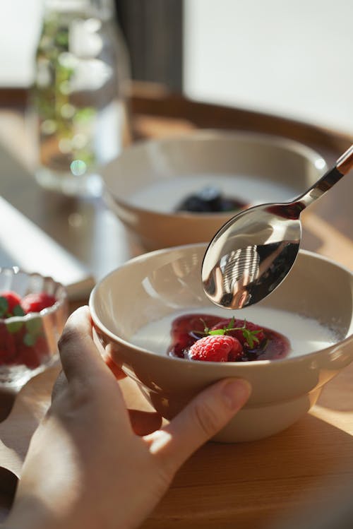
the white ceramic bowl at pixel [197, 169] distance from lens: 86.3cm
